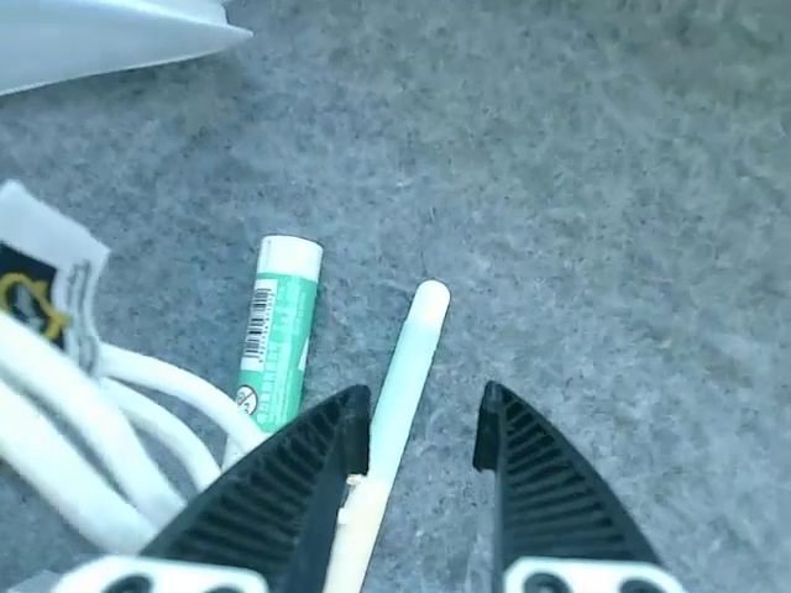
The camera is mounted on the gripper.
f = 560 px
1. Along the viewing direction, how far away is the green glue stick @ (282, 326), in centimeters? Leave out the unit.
16.8
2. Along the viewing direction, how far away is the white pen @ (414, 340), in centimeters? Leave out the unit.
17.2
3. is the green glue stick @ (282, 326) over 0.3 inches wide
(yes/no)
Yes
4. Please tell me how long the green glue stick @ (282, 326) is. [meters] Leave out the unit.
0.058
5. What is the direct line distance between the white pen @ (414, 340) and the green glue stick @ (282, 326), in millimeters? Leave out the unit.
40
